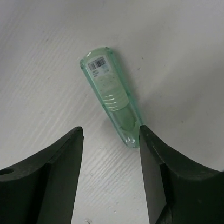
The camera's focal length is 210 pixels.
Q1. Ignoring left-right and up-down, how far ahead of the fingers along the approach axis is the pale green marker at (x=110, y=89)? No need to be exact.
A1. 3 centimetres

